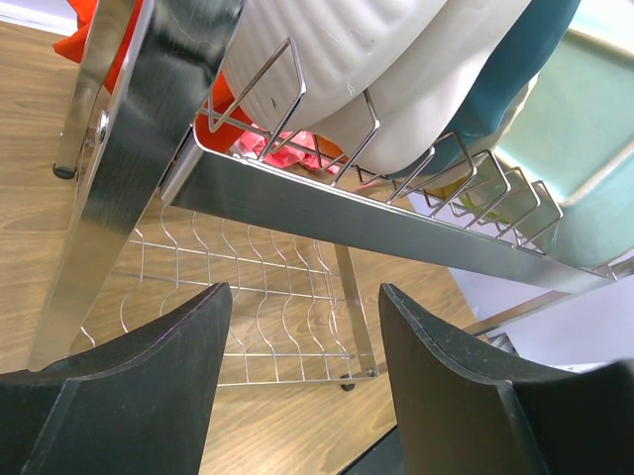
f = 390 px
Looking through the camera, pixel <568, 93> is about 22.0 centimetres away.
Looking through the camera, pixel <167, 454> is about 8.9 centimetres away.
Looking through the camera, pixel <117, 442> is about 6.8 centimetres away.
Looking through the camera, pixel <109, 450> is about 6.7 centimetres away.
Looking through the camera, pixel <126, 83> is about 9.4 centimetres away.
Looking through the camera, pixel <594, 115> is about 20.9 centimetres away.
